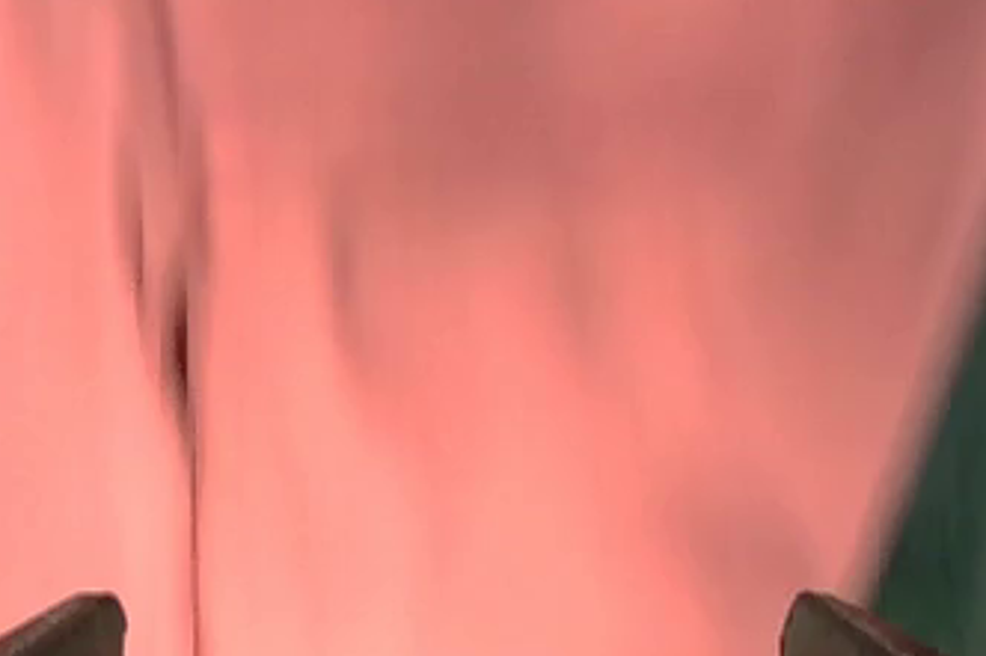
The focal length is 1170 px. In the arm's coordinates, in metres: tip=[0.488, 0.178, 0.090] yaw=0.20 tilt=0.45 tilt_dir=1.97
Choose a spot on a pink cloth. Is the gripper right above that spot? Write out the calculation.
Pink cloth: pixel (547, 114)
Going straight down, the gripper lands at: (490, 416)
Offset right in the picture ≈ 0.009 m
Offset up in the picture ≈ 0.053 m
Picture right, in the arm's axes = (cos(yaw), sin(yaw)) = (cos(0.20), sin(0.20)) = (0.980, 0.199)
Picture up, in the arm's axes = (-sin(yaw), cos(yaw)) = (-0.199, 0.980)
Move = offset right × picture right + offset up × picture up = 0.009 × (0.980, 0.199) + 0.053 × (-0.199, 0.980) = (-0.002, 0.054) m
Target = tip + move = (0.488, 0.178) + (-0.002, 0.054) = (0.486, 0.232) m
Length of the move = √((-0.002)² + 0.054²) = 0.054 m
Lined up (within 0.02 m)? 0.054 ≥ 0.02, so no
